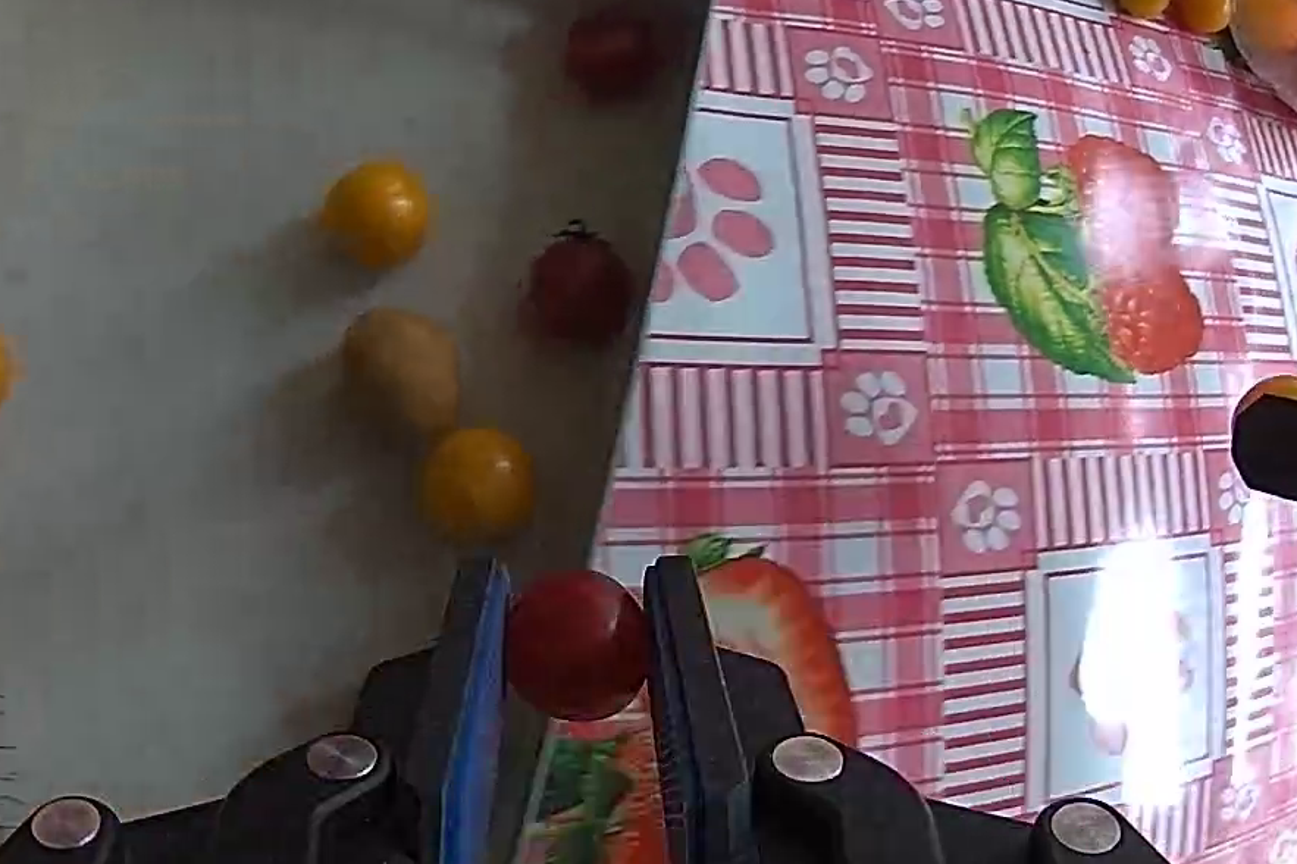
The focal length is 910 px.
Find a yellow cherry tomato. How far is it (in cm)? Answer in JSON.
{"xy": [376, 213], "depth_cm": 18.8}
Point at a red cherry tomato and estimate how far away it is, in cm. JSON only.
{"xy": [572, 631], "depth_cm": 10.9}
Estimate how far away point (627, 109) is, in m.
0.22
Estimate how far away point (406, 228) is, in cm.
19.1
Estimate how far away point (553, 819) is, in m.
0.18
